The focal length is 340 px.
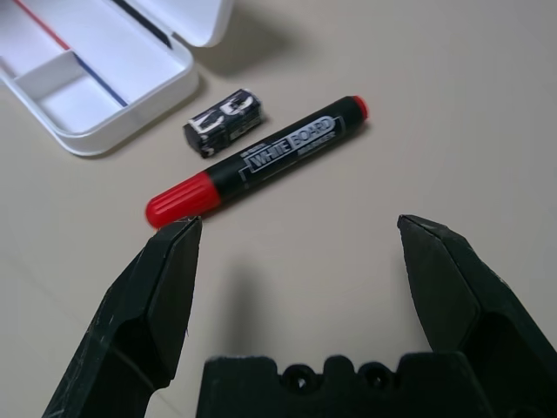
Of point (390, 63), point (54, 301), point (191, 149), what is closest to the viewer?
point (54, 301)

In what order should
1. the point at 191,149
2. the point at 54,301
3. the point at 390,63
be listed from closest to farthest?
the point at 54,301 < the point at 191,149 < the point at 390,63

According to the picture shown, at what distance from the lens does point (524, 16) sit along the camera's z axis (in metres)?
0.249

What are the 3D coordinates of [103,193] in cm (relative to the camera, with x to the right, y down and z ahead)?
(-8.7, -0.8, 17.4)

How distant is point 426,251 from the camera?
10.0cm

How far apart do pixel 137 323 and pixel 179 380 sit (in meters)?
0.075

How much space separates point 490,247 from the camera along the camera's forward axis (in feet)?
0.523

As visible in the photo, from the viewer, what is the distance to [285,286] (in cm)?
15.1

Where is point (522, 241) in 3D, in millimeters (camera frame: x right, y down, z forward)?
(120, 16, 161)

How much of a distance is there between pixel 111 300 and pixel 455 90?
22.2cm

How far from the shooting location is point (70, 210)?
169mm

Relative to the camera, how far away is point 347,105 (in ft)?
0.575

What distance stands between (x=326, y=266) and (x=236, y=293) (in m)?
0.042

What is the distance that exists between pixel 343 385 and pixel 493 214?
149mm

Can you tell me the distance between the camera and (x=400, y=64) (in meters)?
0.220

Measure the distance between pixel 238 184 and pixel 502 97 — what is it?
0.175 meters

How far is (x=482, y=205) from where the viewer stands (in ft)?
0.558

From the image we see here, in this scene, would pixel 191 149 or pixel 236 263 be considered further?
pixel 191 149

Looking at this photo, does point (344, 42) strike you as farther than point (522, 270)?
Yes

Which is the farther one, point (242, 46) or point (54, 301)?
point (242, 46)

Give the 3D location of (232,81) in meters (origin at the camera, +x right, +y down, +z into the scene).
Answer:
(-0.025, -0.079, 0.210)

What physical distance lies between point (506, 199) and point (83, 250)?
21.1 centimetres

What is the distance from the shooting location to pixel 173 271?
0.090m
